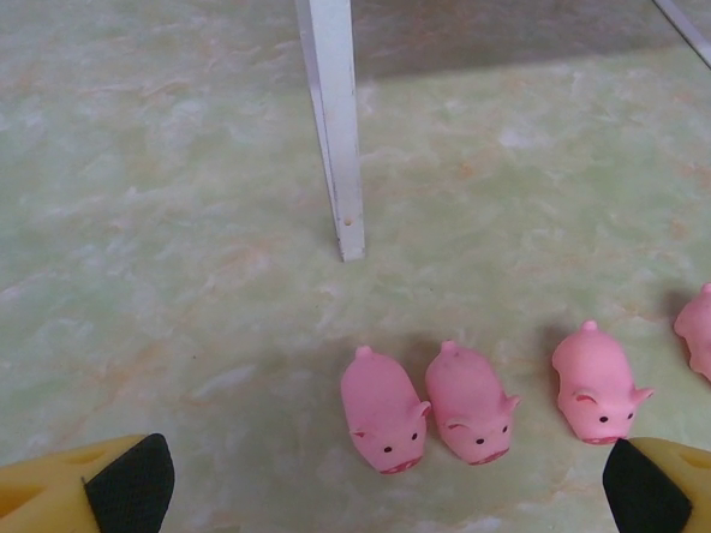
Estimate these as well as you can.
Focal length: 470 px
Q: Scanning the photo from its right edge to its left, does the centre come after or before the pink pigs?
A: After.
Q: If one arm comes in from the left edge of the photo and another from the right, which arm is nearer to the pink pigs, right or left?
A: Right.
